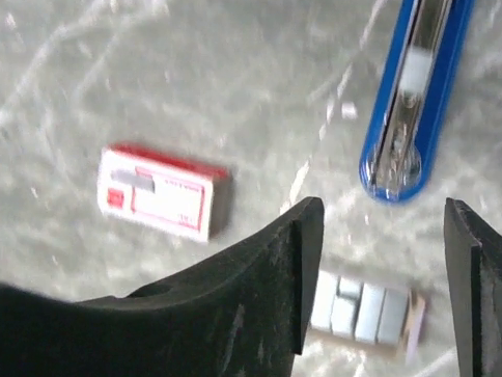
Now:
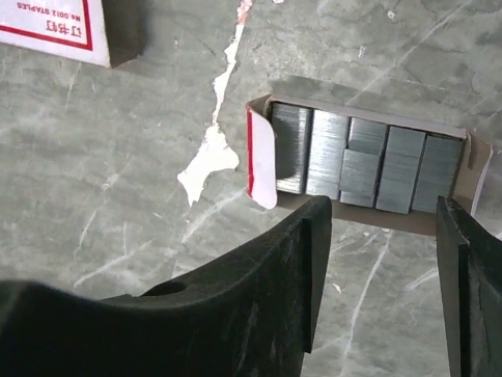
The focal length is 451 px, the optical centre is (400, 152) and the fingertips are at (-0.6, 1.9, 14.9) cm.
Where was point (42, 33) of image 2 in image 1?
[174, 220]
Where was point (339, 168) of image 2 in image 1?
[332, 307]
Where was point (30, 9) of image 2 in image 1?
[172, 208]
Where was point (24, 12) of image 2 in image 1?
[168, 210]
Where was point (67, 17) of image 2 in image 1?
[190, 212]
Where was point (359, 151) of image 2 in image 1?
[345, 297]
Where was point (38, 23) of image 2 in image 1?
[175, 215]
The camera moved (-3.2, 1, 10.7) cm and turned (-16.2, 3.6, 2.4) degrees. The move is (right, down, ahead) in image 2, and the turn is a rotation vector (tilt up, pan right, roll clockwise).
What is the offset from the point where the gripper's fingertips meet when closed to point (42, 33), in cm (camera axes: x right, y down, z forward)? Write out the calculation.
In image 1: (174, 220)
Lens distortion: small
Corrected for the turn = (174, 220) rotated by (16.2, -3.6, -2.4) degrees = (139, 102)
Disparity in x = 139 - 42 = 97 px
Pixels from centre = 139 - 400 = -261 px
Depth = (focal length * move right - pixels from centre * move ahead) / disparity = (451 * (-3.2) - (-261) * 10.7) / 97 = (-1443.2 - (-2792.7)) / 97 = 1349.5 / 97 = 13.9 cm
Right of the camera ≈ -11.2 cm
Down from the camera ≈ -3.7 cm
Offset = (right, down, depth) - fingertips = (-11.2, -3.7, 13.9) - (-0.6, 1.9, 14.9) = (-10.6, -5.6, -1.0) cm
Would closing now pinch that exact spot? no
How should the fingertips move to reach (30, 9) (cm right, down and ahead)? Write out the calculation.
In image 1: (172, 208)
Lens distortion: small
Corrected for the turn = (172, 208) rotated by (16.2, -3.6, -2.4) degrees = (135, 90)
Disparity in x = 135 - 30 = 105 px
Pixels from centre = 135 - 400 = -265 px
Depth = (focal length * move right - pixels from centre * move ahead) / disparity = (451 * (-3.2) - (-265) * 10.7) / 105 = (-1443.2 - (-2835.5)) / 105 = 1392.3 / 105 = 13.3 cm
Right of the camera ≈ -11.1 cm
Down from the camera ≈ -4.3 cm
Offset = (right, down, depth) - fingertips = (-11.1, -4.3, 13.3) - (-0.6, 1.9, 14.9) = (-10.5, -6.2, -1.6) cm
Would closing now pinch that exact spot? no
